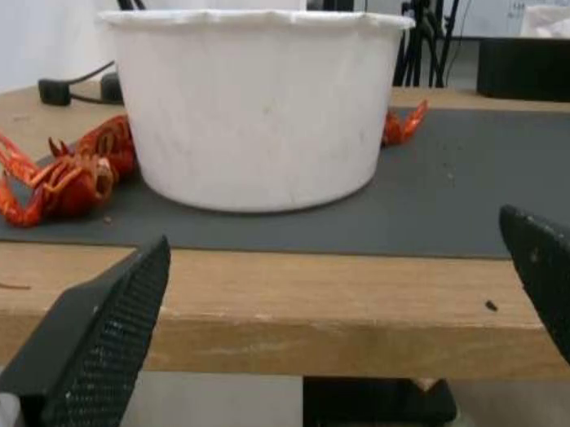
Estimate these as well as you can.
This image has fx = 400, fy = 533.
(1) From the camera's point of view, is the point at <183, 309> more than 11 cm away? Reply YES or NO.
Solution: YES.
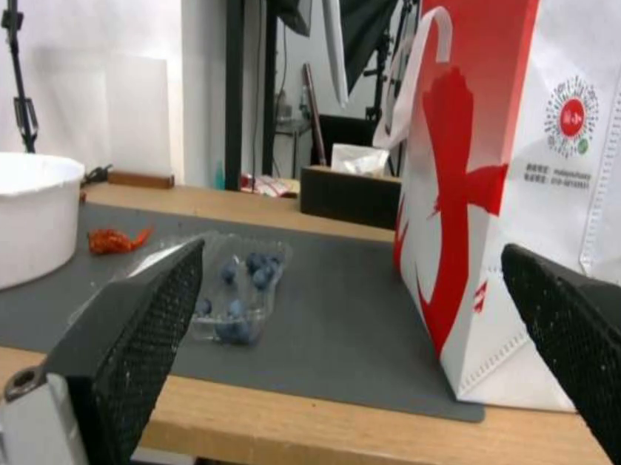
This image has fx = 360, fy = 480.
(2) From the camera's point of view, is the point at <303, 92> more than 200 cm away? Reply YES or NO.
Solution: YES.
